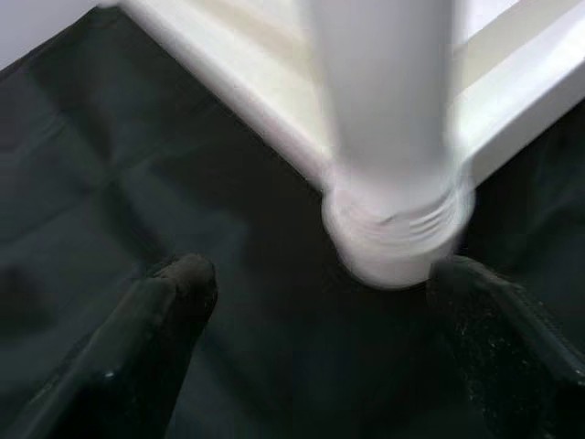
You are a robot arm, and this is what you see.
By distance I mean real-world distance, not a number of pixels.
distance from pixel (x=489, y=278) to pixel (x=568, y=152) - 111 millimetres
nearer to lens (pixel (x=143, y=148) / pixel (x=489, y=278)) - Pixel (x=489, y=278)
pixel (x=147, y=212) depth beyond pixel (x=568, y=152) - 51 millimetres
